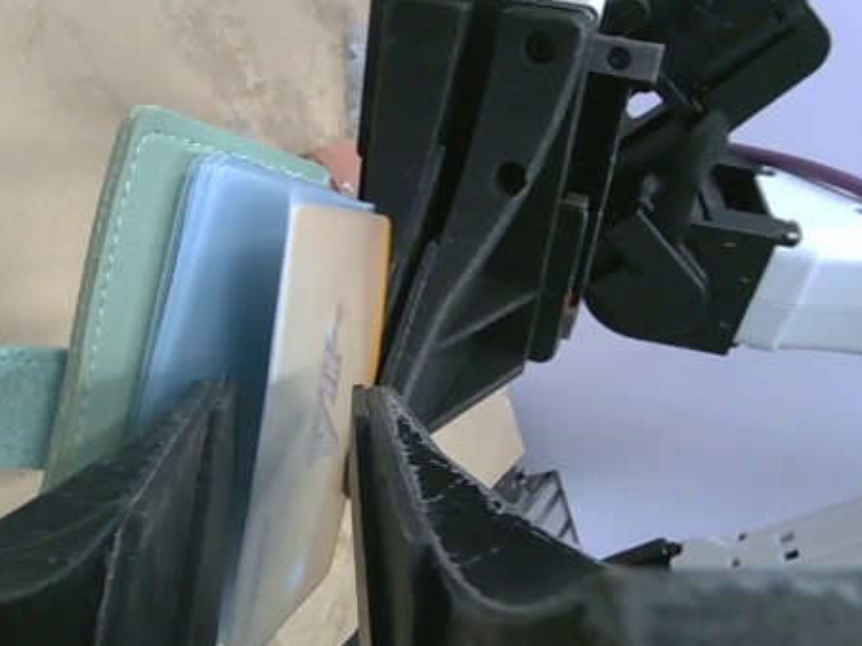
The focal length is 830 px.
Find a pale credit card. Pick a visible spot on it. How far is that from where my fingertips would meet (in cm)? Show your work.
Where the fingertips would meet: pixel (292, 398), depth ≈ 14.8 cm
Pale credit card: pixel (337, 253), depth ≈ 15.7 cm
Forward = object depth − fingertip depth = 15.7 − 14.8 = 0.9 cm
Right of the fingertips ≈ 0.8 cm
Down from the fingertips ≈ -2.6 cm
Straight-line distance = √(forward² + right² + down²) = √(0.9² + 0.8² + (-2.6)²) = 2.9 cm
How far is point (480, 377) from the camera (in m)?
0.228
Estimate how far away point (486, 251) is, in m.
0.201
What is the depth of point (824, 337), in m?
0.318
